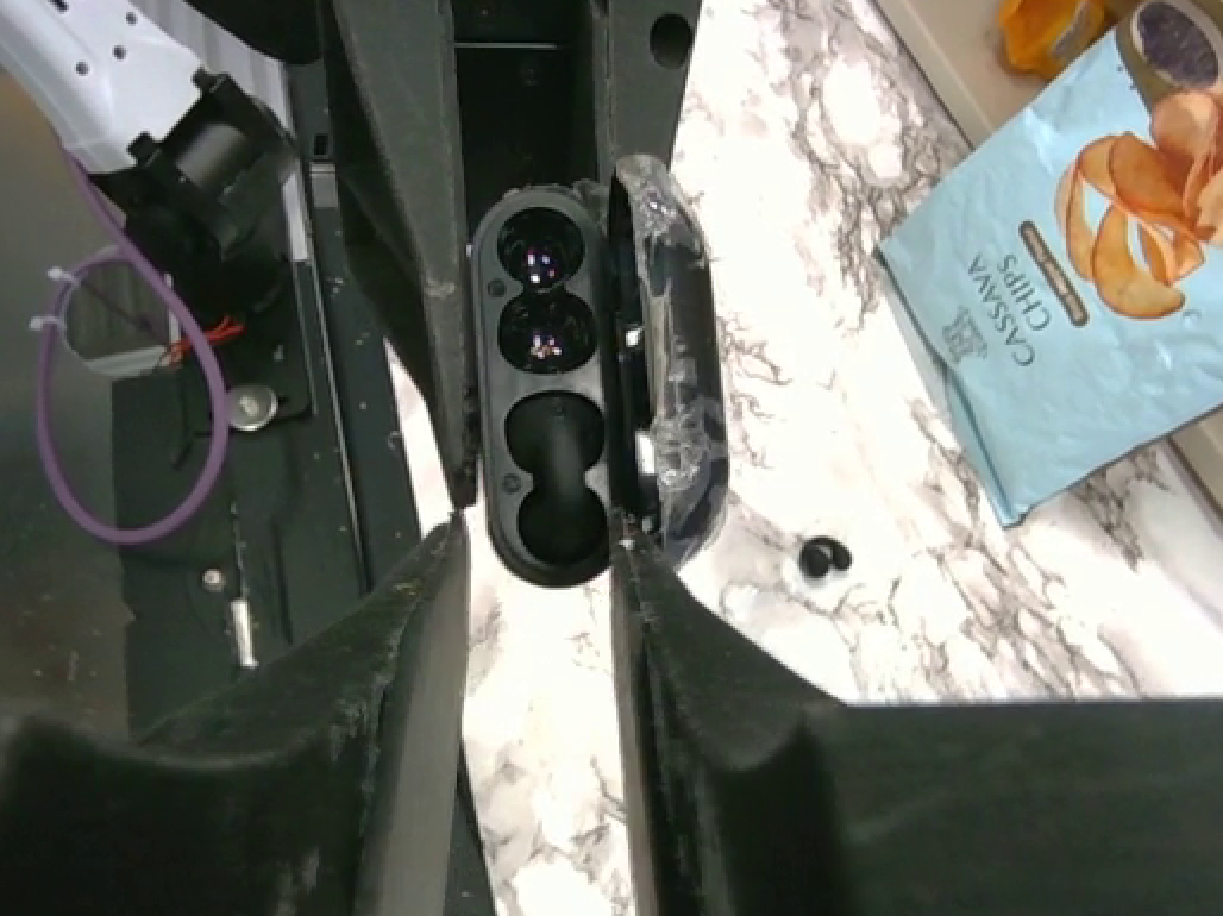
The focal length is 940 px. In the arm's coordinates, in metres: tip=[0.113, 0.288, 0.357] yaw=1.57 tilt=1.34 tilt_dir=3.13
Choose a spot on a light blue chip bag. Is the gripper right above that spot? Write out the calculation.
Light blue chip bag: at (1112, 274)
Going straight down, the gripper lands at: (539, 548)
Error right in the image ≈ 0.274 m
Error up in the image ≈ 0.210 m
Image right, in the arm's axes = (cos(yaw), sin(yaw)) = (cos(1.57), sin(1.57)) = (0.001, 1.000)
Image up, in the arm's axes = (-sin(yaw), cos(yaw)) = (-1.000, 0.001)
Move = error right * image right + error up * image up = 0.274 * (0.001, 1.000) + 0.210 * (-1.000, 0.001) = (-0.210, 0.274) m
Target = tip + move = (0.113, 0.288) + (-0.210, 0.274) = (-0.097, 0.562) m
Distance to move = sqrt((-0.210)^2 + 0.274^2) = 0.345 m
Lined up (within 0.02 m)? 0.345 >= 0.02, so no
